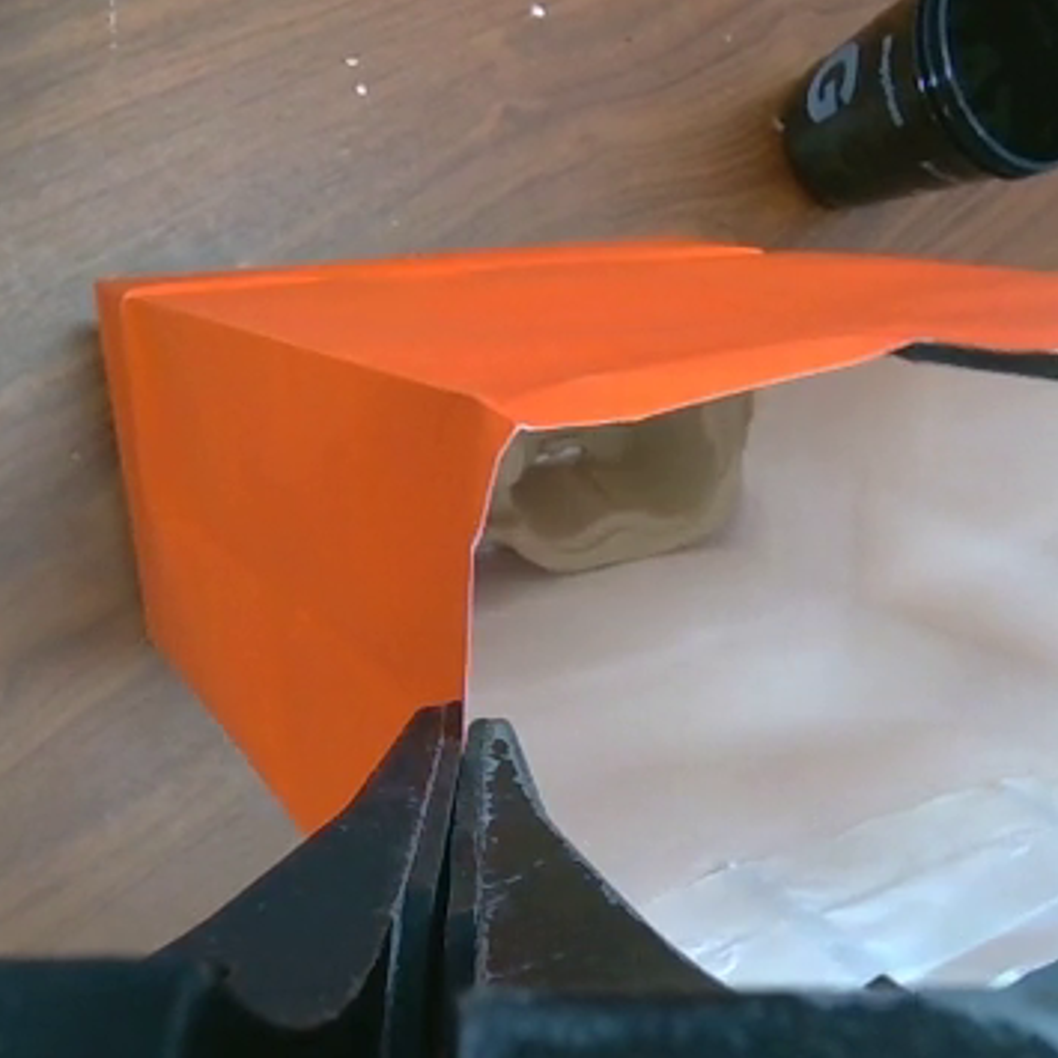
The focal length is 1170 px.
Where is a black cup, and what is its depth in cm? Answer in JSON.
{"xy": [943, 93], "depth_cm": 41.7}
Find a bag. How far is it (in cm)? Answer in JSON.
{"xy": [990, 660], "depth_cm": 31.6}
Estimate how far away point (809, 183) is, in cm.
50.5
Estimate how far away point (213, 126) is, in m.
0.40
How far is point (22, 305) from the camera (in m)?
0.37
